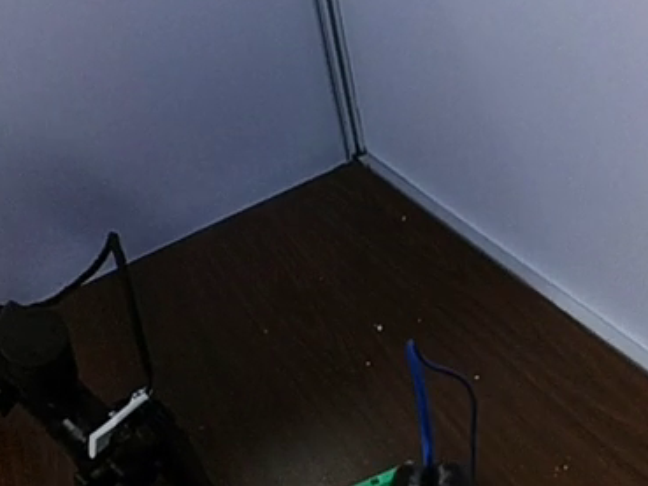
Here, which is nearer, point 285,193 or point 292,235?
point 292,235

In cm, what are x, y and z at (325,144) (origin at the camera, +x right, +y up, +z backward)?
(0.2, 17.3, -104.5)

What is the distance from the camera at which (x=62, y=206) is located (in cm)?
87.9

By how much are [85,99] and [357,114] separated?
458mm

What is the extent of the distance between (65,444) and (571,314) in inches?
21.46

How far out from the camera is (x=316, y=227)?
88.8 cm

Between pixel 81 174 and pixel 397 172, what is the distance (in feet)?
1.673

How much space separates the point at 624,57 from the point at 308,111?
2.051 feet

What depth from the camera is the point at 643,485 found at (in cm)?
46.1

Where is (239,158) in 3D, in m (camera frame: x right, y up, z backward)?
(-0.141, 0.137, -0.980)

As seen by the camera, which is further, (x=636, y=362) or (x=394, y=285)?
(x=394, y=285)

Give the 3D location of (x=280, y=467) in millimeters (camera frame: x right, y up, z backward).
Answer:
(-50, -228, -581)

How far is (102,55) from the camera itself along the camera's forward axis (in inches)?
31.45

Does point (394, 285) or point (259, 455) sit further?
point (394, 285)

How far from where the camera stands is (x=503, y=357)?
62.4 centimetres

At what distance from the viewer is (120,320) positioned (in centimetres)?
81.3

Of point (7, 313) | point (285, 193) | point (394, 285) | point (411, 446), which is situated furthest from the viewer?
point (285, 193)

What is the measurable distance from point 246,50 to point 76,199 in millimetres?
356

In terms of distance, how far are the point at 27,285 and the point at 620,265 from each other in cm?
87.3

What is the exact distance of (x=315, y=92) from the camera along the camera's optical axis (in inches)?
38.89

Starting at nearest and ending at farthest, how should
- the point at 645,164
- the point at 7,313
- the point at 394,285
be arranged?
the point at 7,313 < the point at 645,164 < the point at 394,285

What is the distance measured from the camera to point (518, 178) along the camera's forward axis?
67.3cm

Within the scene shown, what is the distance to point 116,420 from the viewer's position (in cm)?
40.1
